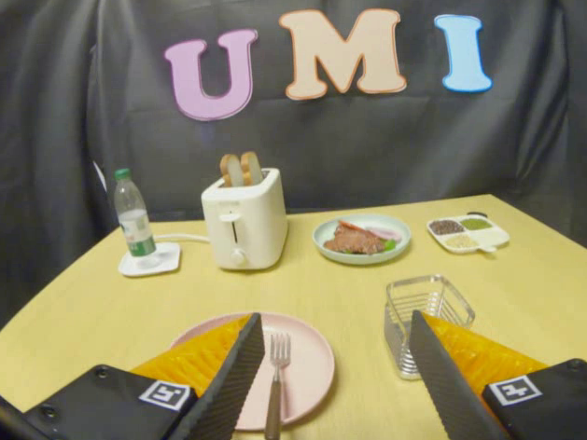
Question: Estimate how far from the lens the point at [216, 176] is. [inches] Answer in JSON.
Answer: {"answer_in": 36.1}

Question: Depth reading at the point at [545, 323]? [inches] Answer in JSON.
Answer: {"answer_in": 11.9}

Question: The point at [413, 110] is less than 51 in from camera, true? Answer in JSON.
Answer: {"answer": true}

Question: So how far away from us is the point at [462, 120] in this picture? [inches] Answer in JSON.
Answer: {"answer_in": 30.0}

Question: depth of the point at [476, 73]
[inches] Answer in JSON.
Answer: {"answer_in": 27.2}

